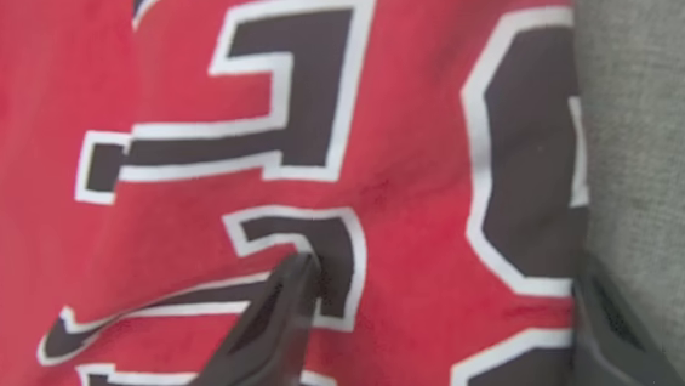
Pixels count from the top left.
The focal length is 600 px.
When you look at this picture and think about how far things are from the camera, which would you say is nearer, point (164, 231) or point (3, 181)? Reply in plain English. point (164, 231)
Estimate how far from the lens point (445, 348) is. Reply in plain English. Maybe 8.3 centimeters.
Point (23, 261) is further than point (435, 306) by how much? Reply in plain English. Roughly 5.3 centimeters.
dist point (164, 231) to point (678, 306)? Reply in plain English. Roughly 7.5 centimeters.
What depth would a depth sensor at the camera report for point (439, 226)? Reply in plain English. That's 8.1 centimeters.
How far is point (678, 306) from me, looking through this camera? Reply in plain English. 7.0 centimeters from the camera.
